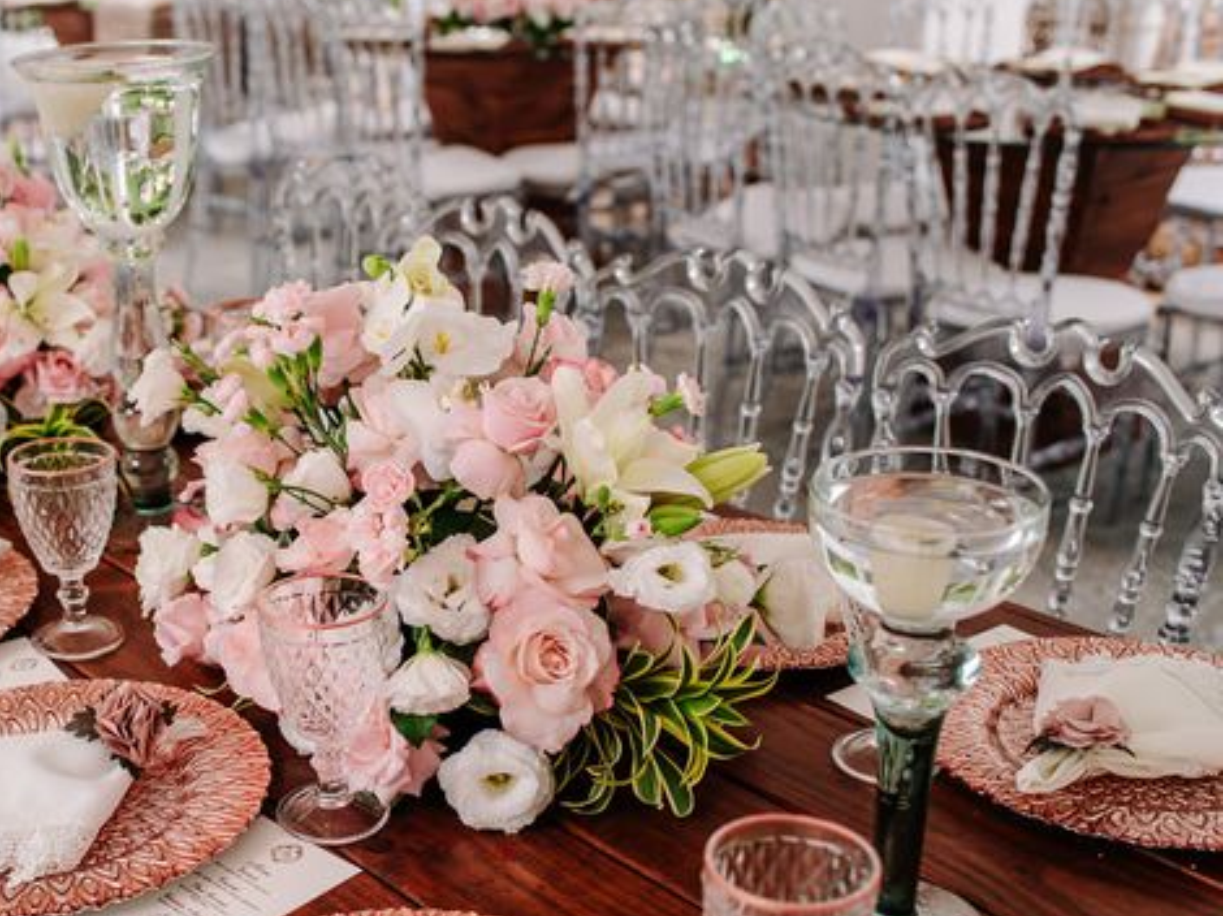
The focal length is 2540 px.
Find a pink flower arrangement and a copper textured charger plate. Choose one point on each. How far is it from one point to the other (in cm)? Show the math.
Pink flower arrangement: pixel (456, 529), depth: about 185.6 cm
Copper textured charger plate: pixel (131, 836), depth: about 182.9 cm
Difference across the image: about 32.3 cm
Depth difference = 185.6 - 182.9 = 2.7 cm
Total distance = sqrt(difference across the image^2 + depth difference^2) = sqrt(32.3^2 + 2.7^2) = 32.4 cm
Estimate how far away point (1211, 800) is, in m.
1.824
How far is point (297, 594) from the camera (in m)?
1.851
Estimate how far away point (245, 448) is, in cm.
191.6
